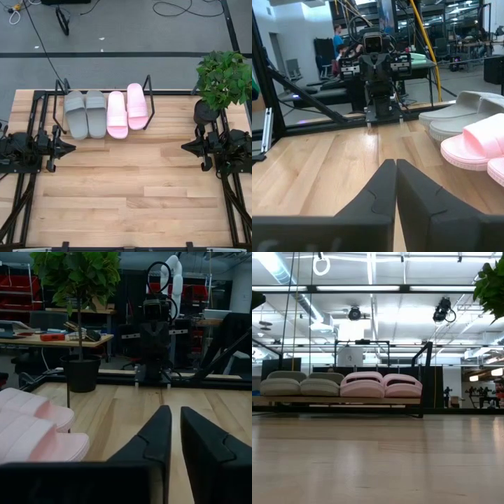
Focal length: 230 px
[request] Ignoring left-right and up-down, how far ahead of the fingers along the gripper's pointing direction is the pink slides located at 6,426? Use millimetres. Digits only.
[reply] 153
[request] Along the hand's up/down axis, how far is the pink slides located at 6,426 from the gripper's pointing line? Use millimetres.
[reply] down 98
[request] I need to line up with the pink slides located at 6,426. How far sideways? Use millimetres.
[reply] left 200
